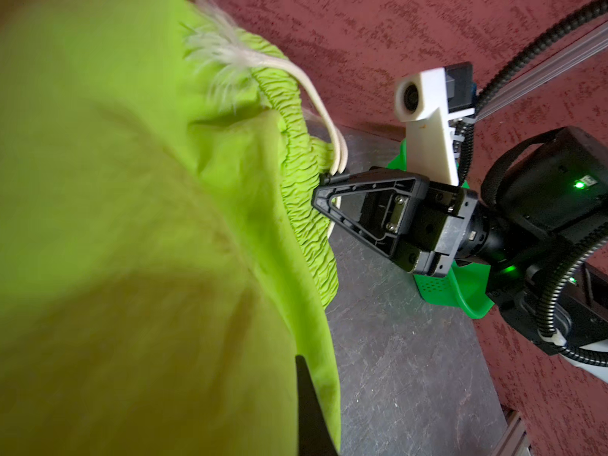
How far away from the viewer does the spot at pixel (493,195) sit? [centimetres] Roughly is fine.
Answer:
24
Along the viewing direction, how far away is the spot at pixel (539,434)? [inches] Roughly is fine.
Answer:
27
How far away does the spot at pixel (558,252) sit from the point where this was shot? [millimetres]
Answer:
226
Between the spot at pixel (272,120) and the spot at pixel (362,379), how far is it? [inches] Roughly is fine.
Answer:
17
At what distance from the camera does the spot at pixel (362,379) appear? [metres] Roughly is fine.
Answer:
0.43
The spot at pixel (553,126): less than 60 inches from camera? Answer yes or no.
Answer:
yes
